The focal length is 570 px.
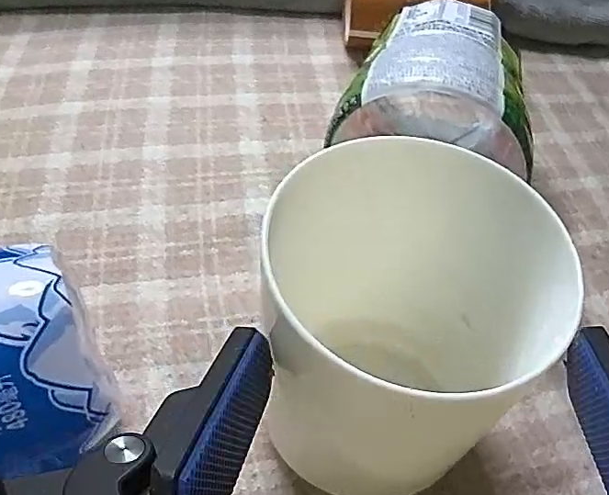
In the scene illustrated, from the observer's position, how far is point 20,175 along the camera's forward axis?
24.0cm

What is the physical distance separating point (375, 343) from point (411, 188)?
2.30 inches

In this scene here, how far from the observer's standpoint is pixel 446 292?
0.165m

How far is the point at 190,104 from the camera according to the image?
0.286m

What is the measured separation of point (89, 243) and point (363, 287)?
0.120 metres

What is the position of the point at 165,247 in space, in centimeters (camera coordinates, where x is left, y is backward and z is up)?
(5.7, -22.9, -0.1)

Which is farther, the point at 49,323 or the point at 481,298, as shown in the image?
the point at 481,298

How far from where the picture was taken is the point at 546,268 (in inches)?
5.20

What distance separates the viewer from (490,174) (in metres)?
0.141

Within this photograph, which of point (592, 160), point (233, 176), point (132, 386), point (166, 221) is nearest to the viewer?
point (132, 386)

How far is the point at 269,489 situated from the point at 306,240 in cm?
8.4

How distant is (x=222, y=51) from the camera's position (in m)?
0.319

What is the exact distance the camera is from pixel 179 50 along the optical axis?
1.031ft

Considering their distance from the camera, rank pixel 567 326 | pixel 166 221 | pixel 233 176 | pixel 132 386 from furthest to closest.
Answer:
pixel 233 176, pixel 166 221, pixel 132 386, pixel 567 326

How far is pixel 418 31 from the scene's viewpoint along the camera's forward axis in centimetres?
22.2

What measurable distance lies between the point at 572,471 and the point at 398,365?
8.0 centimetres

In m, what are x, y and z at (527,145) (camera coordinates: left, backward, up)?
(-0.082, -0.195, 0.037)

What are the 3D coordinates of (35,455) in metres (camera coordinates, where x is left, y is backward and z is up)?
(0.072, -0.130, -0.054)

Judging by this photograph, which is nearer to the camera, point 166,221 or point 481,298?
point 481,298

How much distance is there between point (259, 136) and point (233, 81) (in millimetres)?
47

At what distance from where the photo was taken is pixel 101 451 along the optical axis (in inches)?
3.32

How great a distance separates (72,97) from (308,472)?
22.2 cm

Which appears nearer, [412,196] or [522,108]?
[412,196]
